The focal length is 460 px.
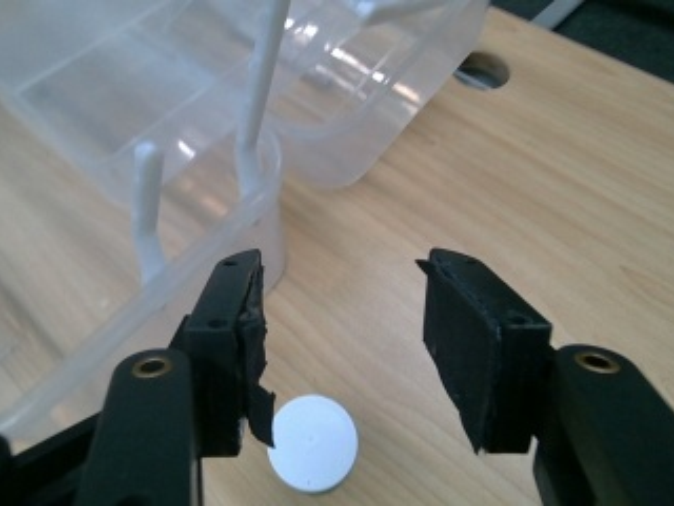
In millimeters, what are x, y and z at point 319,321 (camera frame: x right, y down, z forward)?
(-11, 42, 281)

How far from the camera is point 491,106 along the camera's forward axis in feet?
1.23

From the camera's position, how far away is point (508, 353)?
0.238 ft

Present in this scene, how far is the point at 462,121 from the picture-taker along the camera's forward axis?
14.47 inches

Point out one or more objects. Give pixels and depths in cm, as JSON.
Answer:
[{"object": "white cap", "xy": [314, 441], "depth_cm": 19.4}]

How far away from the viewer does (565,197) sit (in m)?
0.33

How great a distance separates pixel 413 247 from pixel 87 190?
241 millimetres

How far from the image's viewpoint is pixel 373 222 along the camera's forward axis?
31.8 centimetres

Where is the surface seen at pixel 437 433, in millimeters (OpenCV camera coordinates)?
(54, 98, 251)

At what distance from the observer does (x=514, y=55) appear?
0.41 meters

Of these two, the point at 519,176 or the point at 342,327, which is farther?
the point at 519,176

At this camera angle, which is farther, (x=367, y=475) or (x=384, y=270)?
(x=384, y=270)

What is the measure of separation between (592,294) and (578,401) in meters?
0.27

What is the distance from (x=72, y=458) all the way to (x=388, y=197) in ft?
0.94

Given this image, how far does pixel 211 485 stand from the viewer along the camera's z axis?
0.23 m

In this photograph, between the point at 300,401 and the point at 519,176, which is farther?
the point at 519,176

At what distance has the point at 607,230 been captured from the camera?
0.32m

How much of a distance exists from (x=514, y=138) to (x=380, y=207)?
12.5 centimetres
